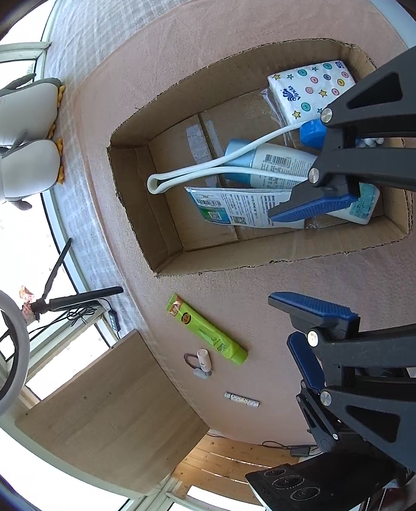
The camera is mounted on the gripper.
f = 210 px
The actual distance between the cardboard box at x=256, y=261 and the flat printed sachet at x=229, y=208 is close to 0.058 meters.
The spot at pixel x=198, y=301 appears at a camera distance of 0.309 meters.
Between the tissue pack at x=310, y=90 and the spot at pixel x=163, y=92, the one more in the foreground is the tissue pack at x=310, y=90.
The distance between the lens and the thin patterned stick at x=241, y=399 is 0.378 meters.
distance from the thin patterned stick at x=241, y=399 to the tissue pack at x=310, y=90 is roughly 0.527 meters
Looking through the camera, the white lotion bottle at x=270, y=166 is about 0.157 meters away.
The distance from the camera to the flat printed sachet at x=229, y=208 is 0.193 meters.
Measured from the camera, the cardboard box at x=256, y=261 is 0.173 meters away.
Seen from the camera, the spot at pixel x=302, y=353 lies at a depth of 0.150 meters.
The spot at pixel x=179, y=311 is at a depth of 0.327 meters.
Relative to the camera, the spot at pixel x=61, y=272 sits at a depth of 0.441 meters.
